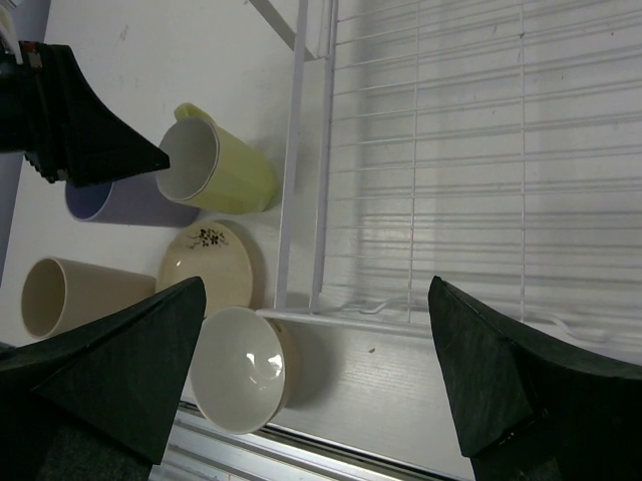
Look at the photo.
Q: If this photo were printed and then turned round through a full circle, which side would the lavender tumbler be on, left or right?
Options: left | right
A: left
Q: Pushing the mug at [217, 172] from its right side in the image, would it travel toward the middle or the edge of the photo?
Options: the middle | the edge
A: the edge
Q: In a 1x2 grid whose cells are indexed by increasing x, which cell contains the cream plate at [208, 251], column 1 or column 0?
Options: column 1 | column 0
A: column 0
